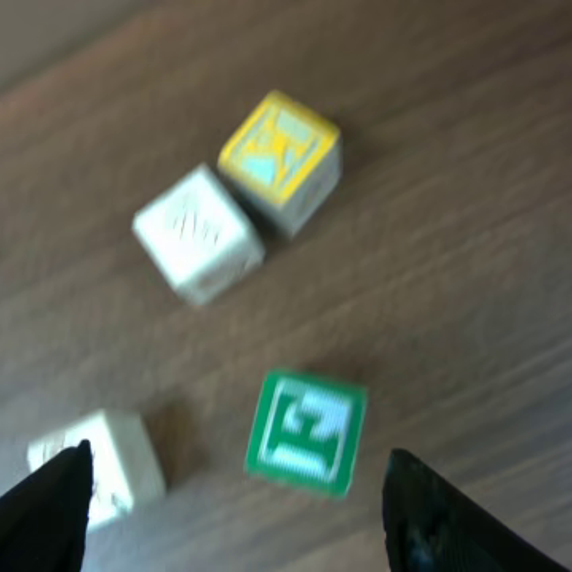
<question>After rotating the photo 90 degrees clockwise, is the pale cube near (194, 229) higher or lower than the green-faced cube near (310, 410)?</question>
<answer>higher</answer>
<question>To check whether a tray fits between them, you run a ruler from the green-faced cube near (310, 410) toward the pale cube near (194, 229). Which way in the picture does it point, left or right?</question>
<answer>left</answer>
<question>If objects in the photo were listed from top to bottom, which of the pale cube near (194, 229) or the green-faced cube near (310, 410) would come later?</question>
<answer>the green-faced cube</answer>
